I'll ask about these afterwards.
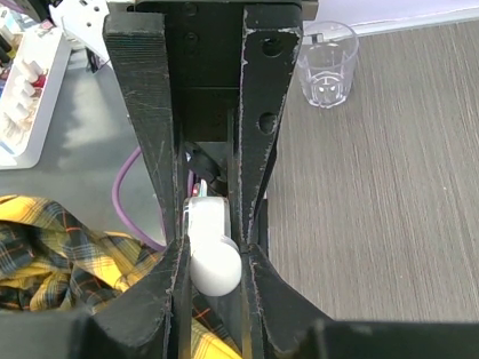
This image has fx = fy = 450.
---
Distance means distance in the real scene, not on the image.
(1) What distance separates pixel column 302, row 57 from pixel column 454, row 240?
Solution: 12.2 inches
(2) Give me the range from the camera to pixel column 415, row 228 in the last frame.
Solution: 20.8 inches
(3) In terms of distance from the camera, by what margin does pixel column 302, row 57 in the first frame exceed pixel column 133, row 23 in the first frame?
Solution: 18.7 inches
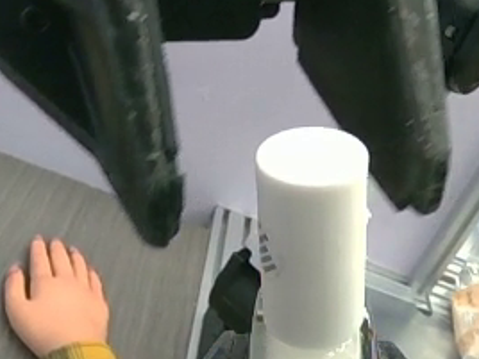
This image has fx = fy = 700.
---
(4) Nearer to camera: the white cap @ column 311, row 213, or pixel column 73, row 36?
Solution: The white cap @ column 311, row 213
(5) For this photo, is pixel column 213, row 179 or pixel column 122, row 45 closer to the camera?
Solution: Pixel column 122, row 45
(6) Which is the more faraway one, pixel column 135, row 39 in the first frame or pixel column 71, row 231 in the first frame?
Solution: Pixel column 71, row 231 in the first frame
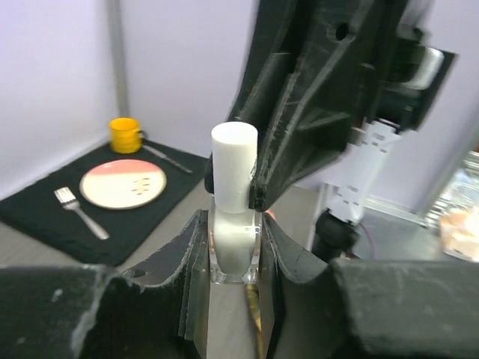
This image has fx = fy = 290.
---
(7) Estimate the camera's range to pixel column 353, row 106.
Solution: 5.5 inches
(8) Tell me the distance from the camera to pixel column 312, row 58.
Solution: 4.7 inches
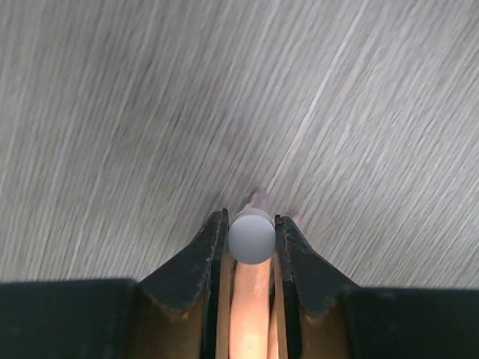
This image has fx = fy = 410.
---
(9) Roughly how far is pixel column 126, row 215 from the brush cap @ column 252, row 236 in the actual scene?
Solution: 3.1 inches
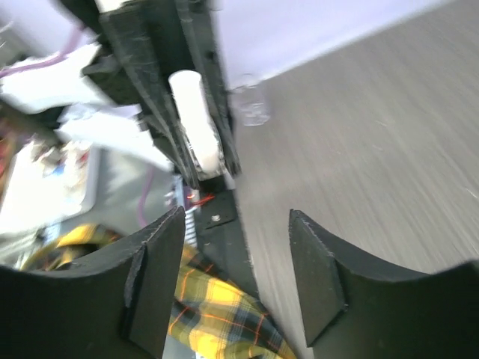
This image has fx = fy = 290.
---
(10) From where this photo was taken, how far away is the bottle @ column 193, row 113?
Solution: 6.6 inches
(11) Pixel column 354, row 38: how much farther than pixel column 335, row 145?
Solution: 4.4 inches
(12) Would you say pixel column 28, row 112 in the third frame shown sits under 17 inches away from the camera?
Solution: No
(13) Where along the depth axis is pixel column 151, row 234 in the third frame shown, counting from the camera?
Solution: 26.3 inches
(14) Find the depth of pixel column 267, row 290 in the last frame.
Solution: 19.4 inches
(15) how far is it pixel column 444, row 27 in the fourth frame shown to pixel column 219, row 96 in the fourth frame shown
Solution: 3.7 inches
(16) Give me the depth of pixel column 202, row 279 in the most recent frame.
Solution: 18.7 inches
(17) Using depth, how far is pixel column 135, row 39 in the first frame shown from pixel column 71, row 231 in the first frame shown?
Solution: 15.1 inches
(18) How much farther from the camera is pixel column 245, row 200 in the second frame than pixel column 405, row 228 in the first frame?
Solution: 15.3 inches
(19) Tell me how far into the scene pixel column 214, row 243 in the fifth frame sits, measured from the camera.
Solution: 22.2 inches
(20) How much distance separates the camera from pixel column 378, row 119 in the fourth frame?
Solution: 6.7 inches
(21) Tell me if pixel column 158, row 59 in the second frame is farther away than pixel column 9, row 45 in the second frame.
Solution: No
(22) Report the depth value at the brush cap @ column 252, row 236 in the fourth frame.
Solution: 5.1 inches
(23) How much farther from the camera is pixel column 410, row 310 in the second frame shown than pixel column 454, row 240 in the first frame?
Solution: 14.7 inches
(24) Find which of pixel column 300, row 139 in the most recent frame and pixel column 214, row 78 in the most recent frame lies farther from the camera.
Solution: Pixel column 300, row 139 in the most recent frame
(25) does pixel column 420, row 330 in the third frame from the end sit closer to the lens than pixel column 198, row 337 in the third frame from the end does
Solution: Yes
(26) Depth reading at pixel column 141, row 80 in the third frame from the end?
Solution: 37.3 inches
